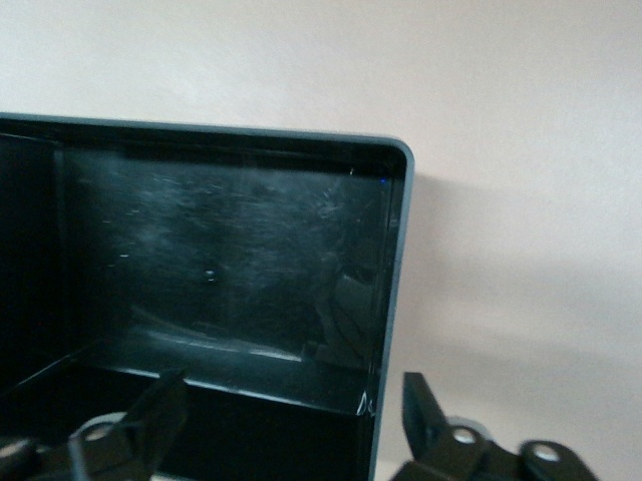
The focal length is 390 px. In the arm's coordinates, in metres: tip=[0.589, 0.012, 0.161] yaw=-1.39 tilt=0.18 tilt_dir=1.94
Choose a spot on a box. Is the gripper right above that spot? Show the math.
Box: at (231, 256)
Going straight down, the gripper lands at: (342, 288)
Error right in the image ~ -0.093 m
Error up in the image ~ 0.024 m
Image right, in the arm's axes = (cos(yaw), sin(yaw)) = (cos(-1.39), sin(-1.39)) = (0.180, -0.984)
Image up, in the arm's axes = (-sin(yaw), cos(yaw)) = (0.984, 0.180)
Move = error right * image right + error up * image up = -0.093 * (0.180, -0.984) + 0.024 * (0.984, 0.180) = (0.007, 0.096) m
New position = tip + move = (0.589, 0.012) + (0.007, 0.096) = (0.596, 0.108) m
Distance to move = sqrt(0.007**2 + 0.096**2) = 0.096 m
Lined up (within 0.02 m)? 0.096 >= 0.02, so no
